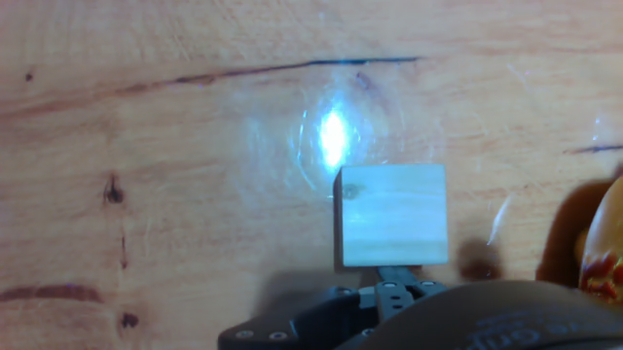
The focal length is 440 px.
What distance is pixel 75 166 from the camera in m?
0.26

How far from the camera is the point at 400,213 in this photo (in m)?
0.19

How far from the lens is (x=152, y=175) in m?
0.26

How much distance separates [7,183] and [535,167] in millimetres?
312

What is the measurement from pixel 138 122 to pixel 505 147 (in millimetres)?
219

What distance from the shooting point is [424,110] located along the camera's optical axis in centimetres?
26.4

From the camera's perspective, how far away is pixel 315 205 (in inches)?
10.23

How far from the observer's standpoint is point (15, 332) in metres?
0.25

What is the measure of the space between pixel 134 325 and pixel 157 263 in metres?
0.04

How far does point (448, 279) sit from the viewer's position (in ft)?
0.85

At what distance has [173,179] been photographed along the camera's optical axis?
0.854ft

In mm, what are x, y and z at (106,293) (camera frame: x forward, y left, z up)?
(256, 122, -67)

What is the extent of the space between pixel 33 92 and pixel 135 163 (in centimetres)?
7.5

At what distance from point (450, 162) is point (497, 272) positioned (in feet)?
0.23

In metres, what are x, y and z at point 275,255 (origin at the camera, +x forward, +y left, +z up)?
(0.258, 0.024, -0.046)

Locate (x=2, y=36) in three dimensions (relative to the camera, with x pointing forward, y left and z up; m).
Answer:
(0.265, 0.190, 0.085)

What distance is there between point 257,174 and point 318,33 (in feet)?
0.30

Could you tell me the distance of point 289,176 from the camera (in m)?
0.26
